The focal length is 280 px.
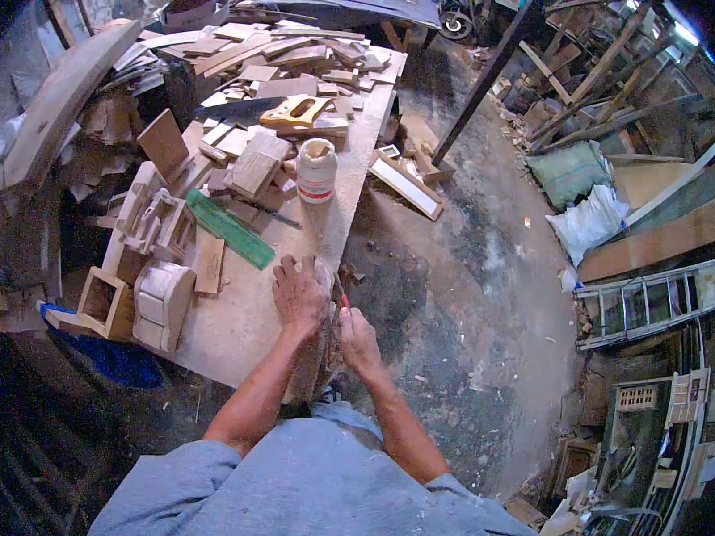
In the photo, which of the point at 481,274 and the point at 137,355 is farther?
the point at 481,274

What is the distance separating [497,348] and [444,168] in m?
1.21

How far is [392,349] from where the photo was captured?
1389 mm

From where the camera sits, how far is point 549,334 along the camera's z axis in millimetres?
1501

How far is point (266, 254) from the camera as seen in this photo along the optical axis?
1.679ft

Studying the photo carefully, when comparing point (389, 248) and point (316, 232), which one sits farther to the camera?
point (389, 248)

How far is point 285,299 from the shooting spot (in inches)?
17.90

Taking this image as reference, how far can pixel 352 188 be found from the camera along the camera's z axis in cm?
58.8

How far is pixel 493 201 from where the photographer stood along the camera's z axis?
1813mm

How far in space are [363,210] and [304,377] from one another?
1.24m

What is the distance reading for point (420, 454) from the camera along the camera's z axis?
33.5 cm

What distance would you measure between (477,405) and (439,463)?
1267 millimetres

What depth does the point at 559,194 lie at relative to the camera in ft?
5.49

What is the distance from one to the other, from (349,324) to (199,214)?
382 millimetres

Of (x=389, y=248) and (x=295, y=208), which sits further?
(x=389, y=248)

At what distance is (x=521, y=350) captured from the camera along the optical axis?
1454 mm

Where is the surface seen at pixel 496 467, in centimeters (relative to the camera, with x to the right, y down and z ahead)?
(88.4, 123.2, 121.3)

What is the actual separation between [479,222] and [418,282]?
64.8cm

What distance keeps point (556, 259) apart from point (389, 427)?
202.6 centimetres

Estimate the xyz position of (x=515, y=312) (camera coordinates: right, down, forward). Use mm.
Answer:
(1022, 281, 1547)

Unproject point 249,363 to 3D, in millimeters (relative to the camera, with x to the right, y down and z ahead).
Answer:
(-197, 174, 452)
